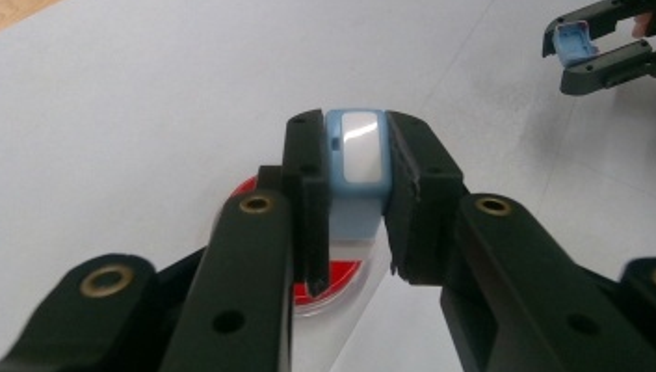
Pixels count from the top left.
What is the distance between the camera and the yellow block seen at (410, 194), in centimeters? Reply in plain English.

No yellow block in view, so I can't say.

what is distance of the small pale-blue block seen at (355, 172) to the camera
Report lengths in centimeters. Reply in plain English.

Its depth is about 9.9 centimeters.

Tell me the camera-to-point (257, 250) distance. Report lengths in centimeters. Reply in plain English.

Approximately 6.6 centimeters.

